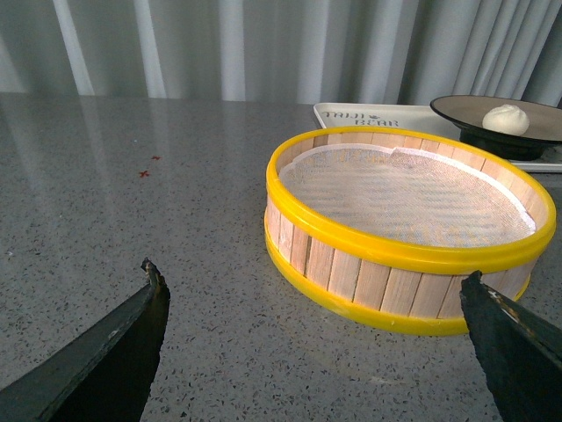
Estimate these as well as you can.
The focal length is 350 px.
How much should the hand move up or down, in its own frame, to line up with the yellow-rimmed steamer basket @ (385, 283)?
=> 71 mm down.
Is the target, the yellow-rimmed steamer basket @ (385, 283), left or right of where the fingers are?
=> Right.
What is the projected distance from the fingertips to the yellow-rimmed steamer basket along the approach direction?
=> 84 mm.
